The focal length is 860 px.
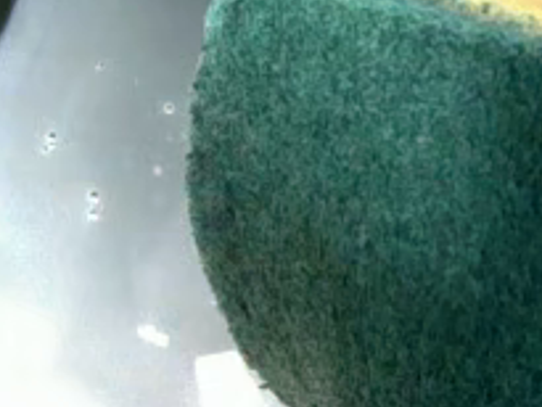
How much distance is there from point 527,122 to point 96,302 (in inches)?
7.62

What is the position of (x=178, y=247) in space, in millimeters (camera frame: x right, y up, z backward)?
(-23, -12, -239)

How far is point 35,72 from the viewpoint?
0.241m

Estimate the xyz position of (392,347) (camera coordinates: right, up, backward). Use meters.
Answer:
(0.011, -0.012, -0.073)

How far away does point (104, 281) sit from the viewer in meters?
0.244

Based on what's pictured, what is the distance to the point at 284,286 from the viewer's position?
79mm

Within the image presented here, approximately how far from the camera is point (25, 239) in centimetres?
24.7

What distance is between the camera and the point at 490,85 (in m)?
0.068

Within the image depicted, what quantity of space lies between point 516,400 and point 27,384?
0.671 ft

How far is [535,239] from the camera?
6.7 centimetres

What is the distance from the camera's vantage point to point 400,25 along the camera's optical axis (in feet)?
0.233

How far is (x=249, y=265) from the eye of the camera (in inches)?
3.19

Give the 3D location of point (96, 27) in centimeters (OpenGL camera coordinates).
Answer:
(-4.3, 4.5, -23.7)

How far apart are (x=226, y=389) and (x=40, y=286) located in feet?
0.188

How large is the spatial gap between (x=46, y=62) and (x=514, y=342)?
195 millimetres

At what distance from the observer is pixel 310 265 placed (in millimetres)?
76
